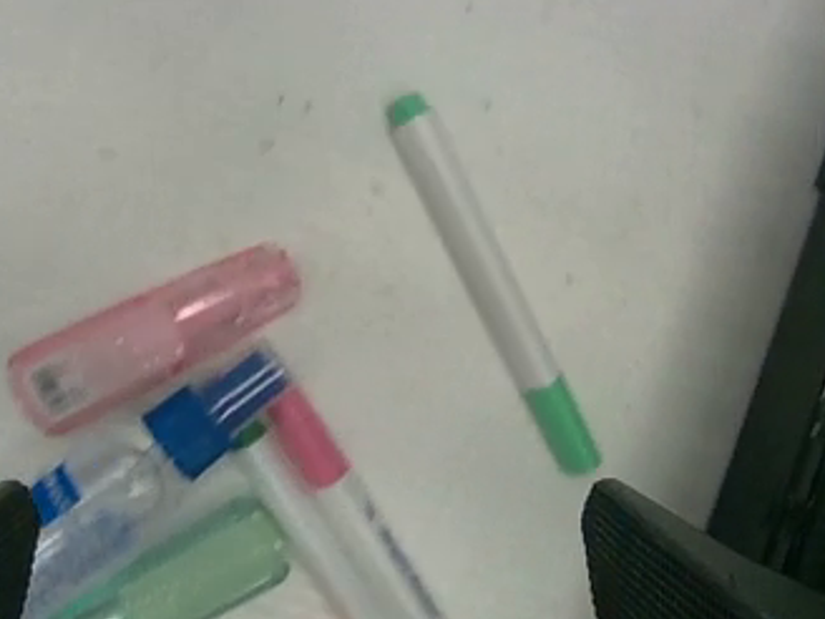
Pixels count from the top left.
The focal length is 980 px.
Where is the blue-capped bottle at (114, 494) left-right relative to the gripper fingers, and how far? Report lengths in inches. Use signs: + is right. -2.1
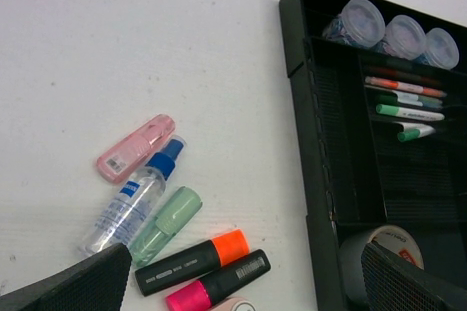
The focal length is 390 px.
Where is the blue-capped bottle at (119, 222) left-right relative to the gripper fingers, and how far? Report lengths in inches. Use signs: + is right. -4.1
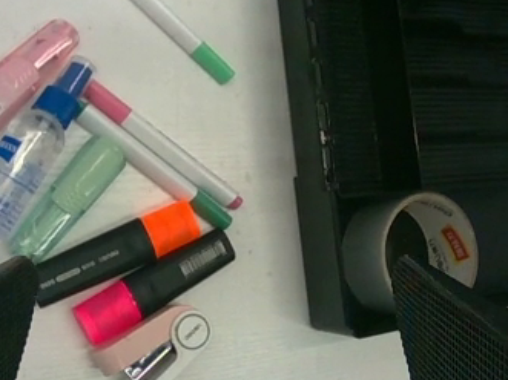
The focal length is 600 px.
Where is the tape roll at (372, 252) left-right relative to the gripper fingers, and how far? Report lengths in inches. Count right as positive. 3.8
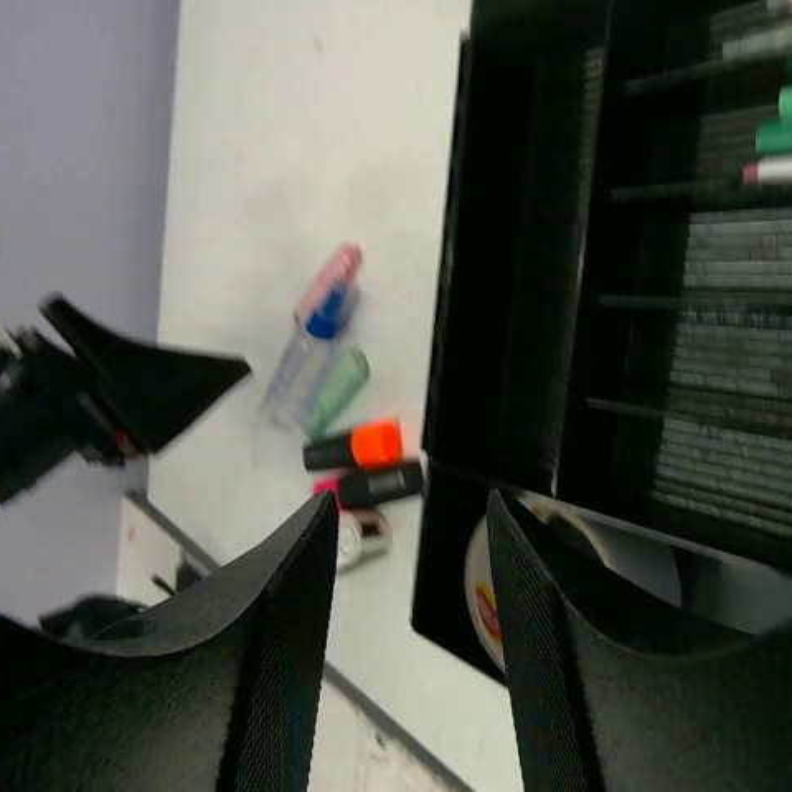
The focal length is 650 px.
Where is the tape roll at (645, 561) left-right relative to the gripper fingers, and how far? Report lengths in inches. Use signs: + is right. 3.7
